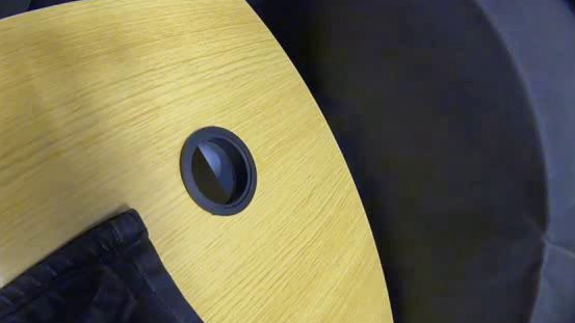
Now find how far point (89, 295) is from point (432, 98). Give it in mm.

Somewhere around 305 millimetres.

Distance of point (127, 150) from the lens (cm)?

Approximately 15.4 centimetres.

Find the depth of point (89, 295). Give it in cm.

Estimated at 11.0 centimetres.

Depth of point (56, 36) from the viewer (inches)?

Looks like 5.5 inches.

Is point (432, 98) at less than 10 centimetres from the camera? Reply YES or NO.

NO.

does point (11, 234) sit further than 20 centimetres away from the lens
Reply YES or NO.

NO.

